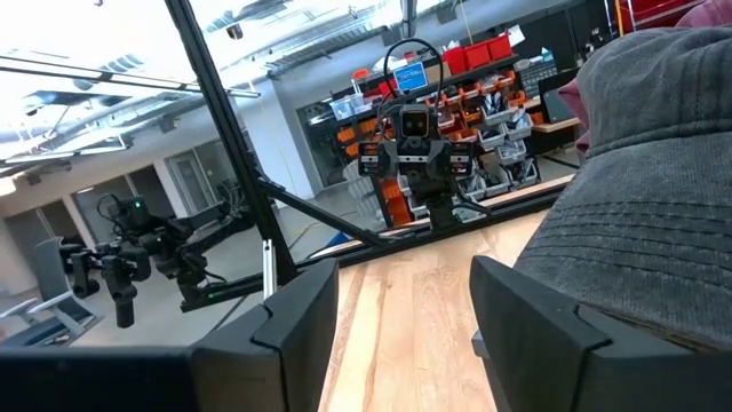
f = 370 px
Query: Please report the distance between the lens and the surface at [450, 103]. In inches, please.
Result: around 94.4 inches
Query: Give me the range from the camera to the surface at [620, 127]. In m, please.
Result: around 0.165 metres
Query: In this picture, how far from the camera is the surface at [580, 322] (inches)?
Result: around 2.6 inches
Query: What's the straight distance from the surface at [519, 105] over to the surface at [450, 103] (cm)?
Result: around 43.8 centimetres
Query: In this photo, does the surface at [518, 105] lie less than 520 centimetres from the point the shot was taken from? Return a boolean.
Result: true
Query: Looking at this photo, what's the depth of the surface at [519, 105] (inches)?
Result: around 92.4 inches
